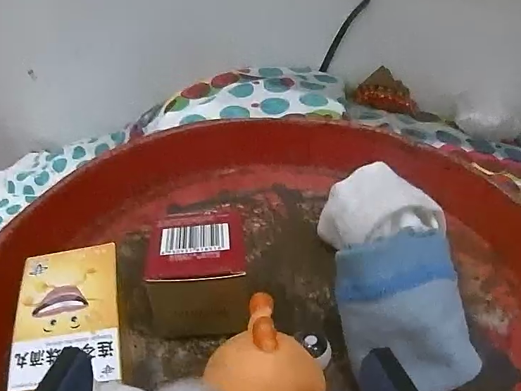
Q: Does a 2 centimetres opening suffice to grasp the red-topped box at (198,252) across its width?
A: no
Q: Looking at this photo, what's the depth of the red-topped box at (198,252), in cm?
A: 19.2 centimetres
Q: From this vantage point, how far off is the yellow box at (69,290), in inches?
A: 7.8 inches
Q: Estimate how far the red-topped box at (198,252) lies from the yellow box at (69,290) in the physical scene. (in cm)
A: 6.5 centimetres
